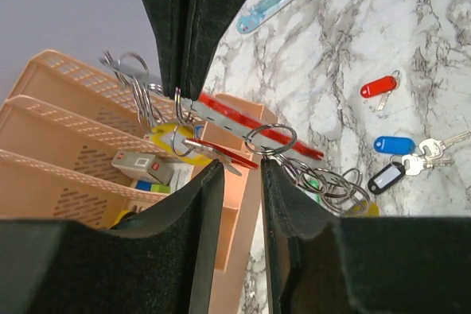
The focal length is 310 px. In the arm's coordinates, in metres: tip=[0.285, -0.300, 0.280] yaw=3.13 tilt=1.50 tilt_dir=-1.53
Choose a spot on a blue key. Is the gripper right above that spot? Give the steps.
Blue key: at (386, 145)
Where the gripper would land: (393, 260)
Offset right in the image ≈ 0.027 m, ignoring height (the point only appears left of the landing spot because of the viewpoint)
Offset up in the image ≈ 0.128 m
Image right, in the arm's axes = (cos(yaw), sin(yaw)) = (cos(3.13), sin(3.13)) = (-1.000, 0.012)
Image up, in the arm's axes = (-sin(yaw), cos(yaw)) = (-0.012, -1.000)
Move = offset right × image right + offset up × image up = 0.027 × (-1.000, 0.012) + 0.128 × (-0.012, -1.000) = (-0.029, -0.128) m
Target = tip + move = (0.285, -0.300) + (-0.029, -0.128) = (0.256, -0.428) m
Length of the move = √((-0.029)² + (-0.128)²) = 0.131 m
Lined up (within 0.02 m)? 0.131 ≥ 0.02, so no
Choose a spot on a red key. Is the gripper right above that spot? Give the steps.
Red key: at (386, 83)
Where the gripper would land: (393, 260)
Offset right in the image ≈ 0.048 m, ignoring height (the point only appears left of the landing spot because of the viewpoint)
Offset up in the image ≈ 0.216 m
Image right, in the arm's axes = (cos(yaw), sin(yaw)) = (cos(3.13), sin(3.13)) = (-1.000, 0.012)
Image up, in the arm's axes = (-sin(yaw), cos(yaw)) = (-0.012, -1.000)
Move = offset right × image right + offset up × image up = 0.048 × (-1.000, 0.012) + 0.216 × (-0.012, -1.000) = (-0.051, -0.215) m
Target = tip + move = (0.285, -0.300) + (-0.051, -0.215) = (0.234, -0.515) m
Length of the move = √((-0.051)² + (-0.215)²) = 0.221 m
Lined up (within 0.02 m)? 0.221 ≥ 0.02, so no
